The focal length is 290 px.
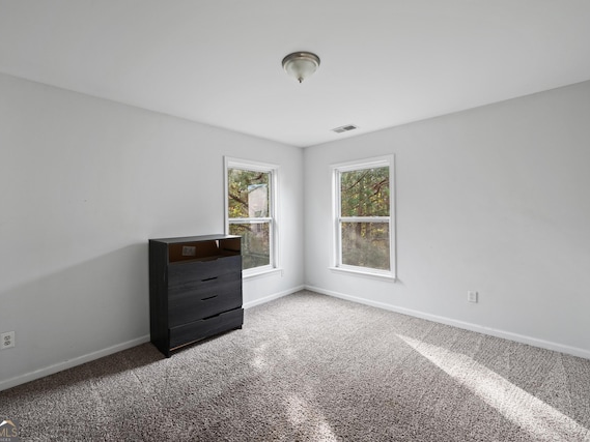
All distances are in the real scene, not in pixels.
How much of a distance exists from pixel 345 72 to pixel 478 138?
1691 mm

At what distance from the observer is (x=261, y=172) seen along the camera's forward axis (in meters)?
4.12

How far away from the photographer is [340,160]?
415 centimetres

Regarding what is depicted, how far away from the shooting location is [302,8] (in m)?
1.53

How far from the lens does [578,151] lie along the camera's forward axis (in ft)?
8.27

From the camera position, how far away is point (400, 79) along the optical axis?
2.35m

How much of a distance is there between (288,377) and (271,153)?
2.88 m

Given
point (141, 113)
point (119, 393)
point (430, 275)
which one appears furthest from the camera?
point (430, 275)

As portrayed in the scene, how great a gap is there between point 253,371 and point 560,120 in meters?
3.36

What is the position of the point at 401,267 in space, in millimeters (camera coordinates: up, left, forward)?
(-577, -1314, 3625)

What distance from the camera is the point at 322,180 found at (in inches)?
172

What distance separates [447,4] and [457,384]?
244 centimetres

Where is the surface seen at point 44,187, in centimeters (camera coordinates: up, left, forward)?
(26, 199, 221)

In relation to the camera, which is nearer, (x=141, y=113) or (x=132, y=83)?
(x=132, y=83)

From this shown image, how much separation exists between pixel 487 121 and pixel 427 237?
132 cm

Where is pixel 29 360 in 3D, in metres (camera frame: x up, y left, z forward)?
(-1.07, 2.04, 2.14)

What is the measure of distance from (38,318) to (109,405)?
95 cm

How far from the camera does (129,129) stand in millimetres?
2697

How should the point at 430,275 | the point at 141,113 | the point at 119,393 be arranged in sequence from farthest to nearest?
the point at 430,275 > the point at 141,113 > the point at 119,393

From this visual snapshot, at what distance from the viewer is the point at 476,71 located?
7.42 feet

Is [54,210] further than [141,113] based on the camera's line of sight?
No

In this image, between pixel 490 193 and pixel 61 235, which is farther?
pixel 490 193

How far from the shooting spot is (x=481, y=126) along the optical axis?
298 cm
